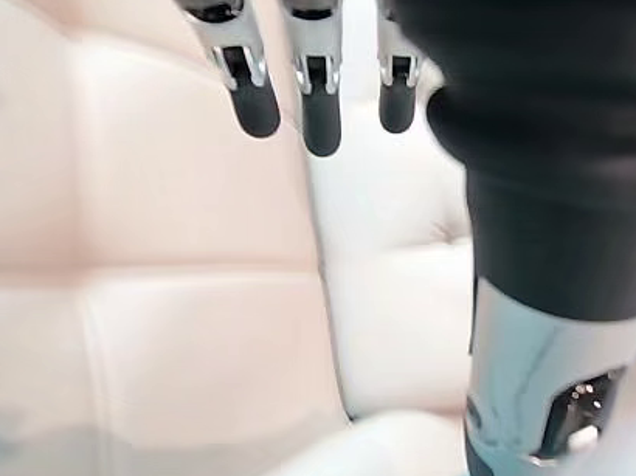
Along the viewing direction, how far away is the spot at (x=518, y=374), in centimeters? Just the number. 7.2
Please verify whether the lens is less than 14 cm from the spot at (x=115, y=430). no
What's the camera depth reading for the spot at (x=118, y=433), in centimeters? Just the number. 31.6
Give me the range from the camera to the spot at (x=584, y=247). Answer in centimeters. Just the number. 5.5
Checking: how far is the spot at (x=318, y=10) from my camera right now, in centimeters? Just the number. 13.0
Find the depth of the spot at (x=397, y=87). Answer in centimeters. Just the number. 15.5
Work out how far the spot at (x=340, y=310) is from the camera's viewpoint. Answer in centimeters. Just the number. 59.8
